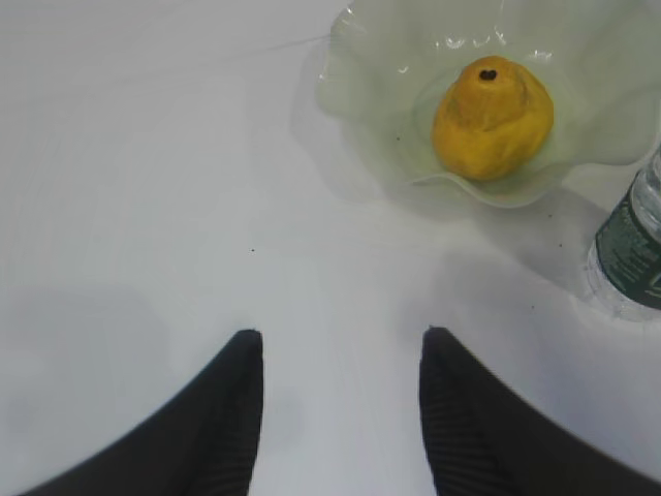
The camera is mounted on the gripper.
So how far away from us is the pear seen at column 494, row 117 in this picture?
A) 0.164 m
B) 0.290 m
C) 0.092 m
B) 0.290 m
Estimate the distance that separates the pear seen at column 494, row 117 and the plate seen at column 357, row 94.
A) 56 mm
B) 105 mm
B) 105 mm
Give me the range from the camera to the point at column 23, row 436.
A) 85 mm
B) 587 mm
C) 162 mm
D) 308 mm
D) 308 mm
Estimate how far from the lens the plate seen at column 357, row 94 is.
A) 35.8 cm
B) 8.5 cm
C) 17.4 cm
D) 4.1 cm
A) 35.8 cm
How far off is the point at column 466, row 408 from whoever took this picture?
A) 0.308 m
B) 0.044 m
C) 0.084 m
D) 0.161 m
C) 0.084 m
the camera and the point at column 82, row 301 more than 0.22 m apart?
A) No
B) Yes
B) Yes
